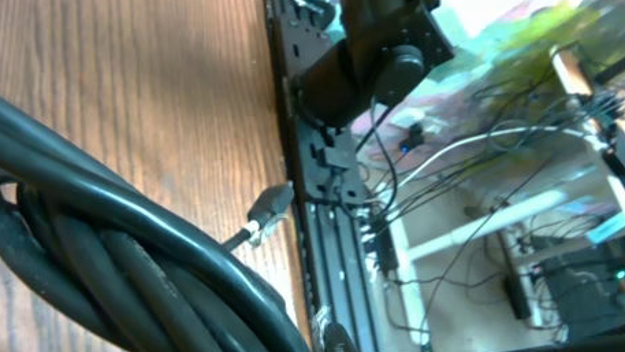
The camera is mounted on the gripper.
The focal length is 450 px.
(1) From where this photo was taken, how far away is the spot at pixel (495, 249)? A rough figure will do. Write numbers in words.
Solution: two hundred twenty-seven centimetres
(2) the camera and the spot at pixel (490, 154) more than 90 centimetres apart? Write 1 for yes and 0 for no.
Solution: 1
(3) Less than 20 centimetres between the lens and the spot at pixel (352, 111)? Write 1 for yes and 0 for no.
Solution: 0
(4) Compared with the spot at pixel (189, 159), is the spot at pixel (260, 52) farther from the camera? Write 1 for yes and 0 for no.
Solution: 1
